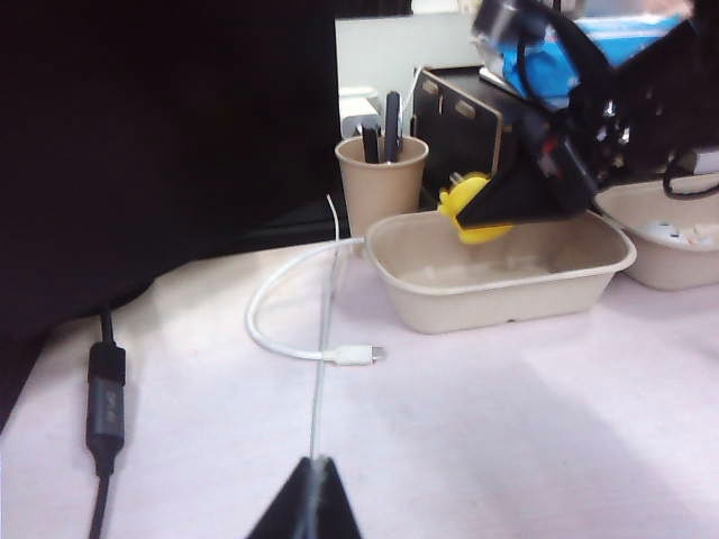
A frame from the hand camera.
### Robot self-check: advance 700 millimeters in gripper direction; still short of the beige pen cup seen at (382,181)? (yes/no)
No

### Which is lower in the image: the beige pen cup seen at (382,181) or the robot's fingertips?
The robot's fingertips

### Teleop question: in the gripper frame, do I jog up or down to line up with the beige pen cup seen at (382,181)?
Down

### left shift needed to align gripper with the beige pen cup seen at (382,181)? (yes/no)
No

